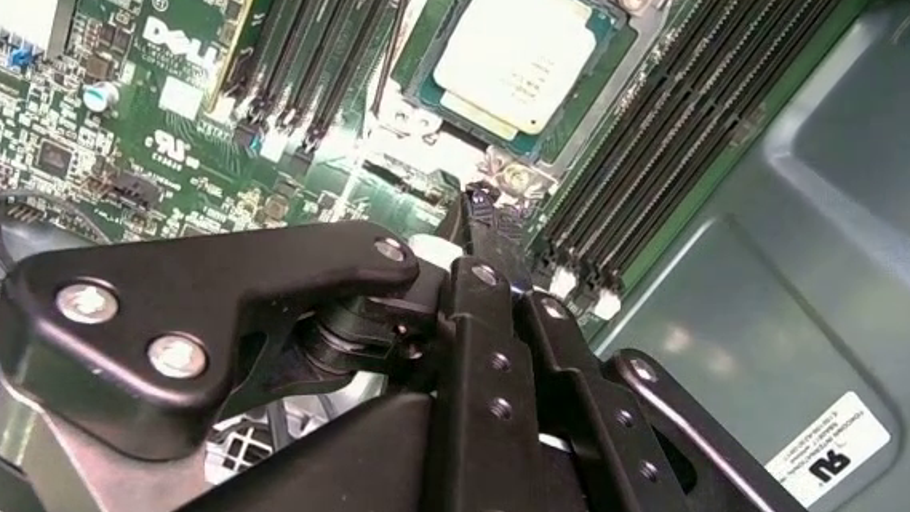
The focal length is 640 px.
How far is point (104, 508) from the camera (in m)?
0.06
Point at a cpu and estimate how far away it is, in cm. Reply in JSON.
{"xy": [515, 48], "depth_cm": 20.3}
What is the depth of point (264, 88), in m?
0.21
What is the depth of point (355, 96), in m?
0.22
